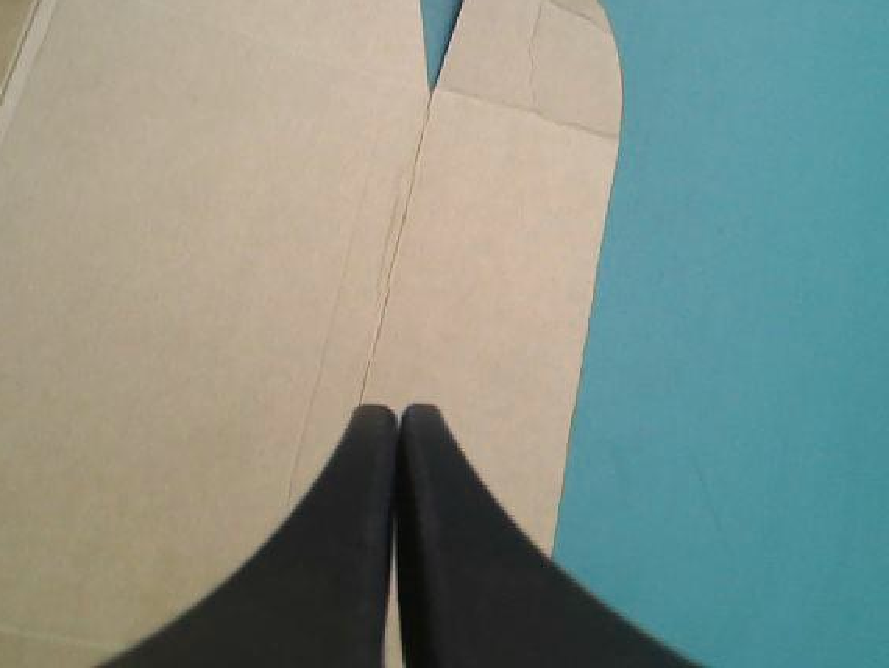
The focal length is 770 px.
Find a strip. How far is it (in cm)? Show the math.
Location: (515, 231)
Opposite edges: (405, 220), (599, 252)
Apparent span = √((599 - 405)² + (252 - 220)²) = 197 px
Real span ≈ 9.9 cm
Depth = focal length × real span / apparent span = 770 × 9.9 / 197 = 38.7 cm
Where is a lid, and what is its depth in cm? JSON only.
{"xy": [205, 231], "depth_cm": 34.9}
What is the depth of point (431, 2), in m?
0.396
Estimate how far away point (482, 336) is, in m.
0.362
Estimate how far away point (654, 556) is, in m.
0.354
